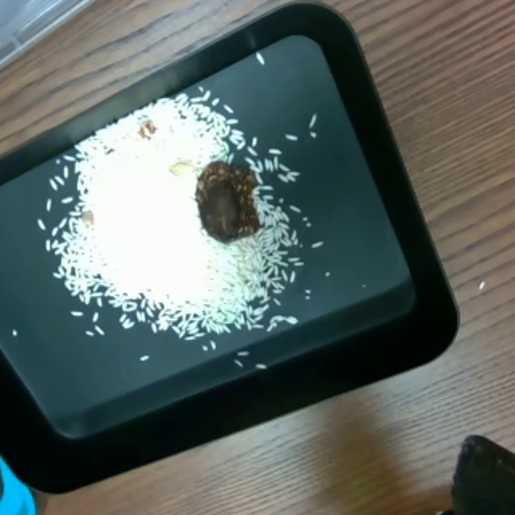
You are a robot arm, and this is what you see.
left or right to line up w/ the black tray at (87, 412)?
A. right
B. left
B. left
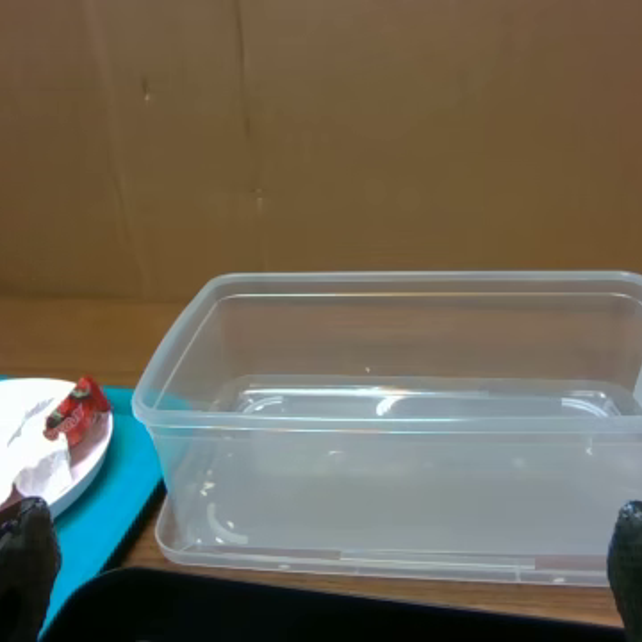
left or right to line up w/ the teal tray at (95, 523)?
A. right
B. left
B. left
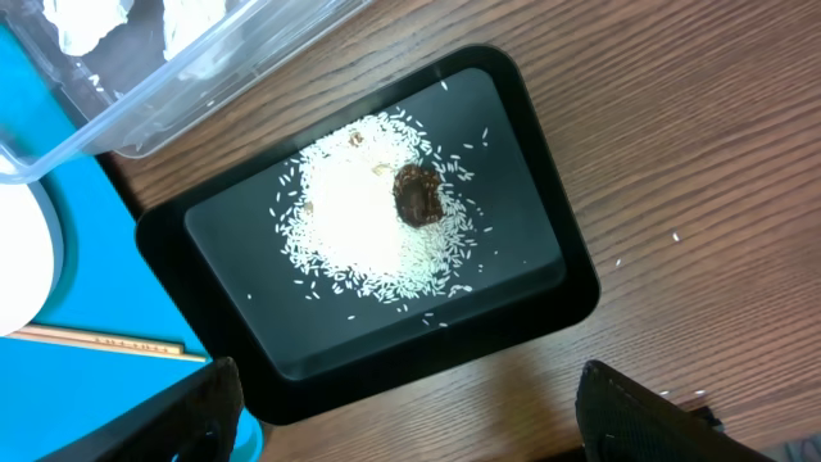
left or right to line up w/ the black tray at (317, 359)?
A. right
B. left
B. left
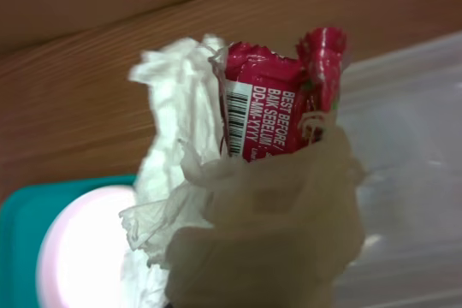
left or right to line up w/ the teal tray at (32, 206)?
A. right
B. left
B. left
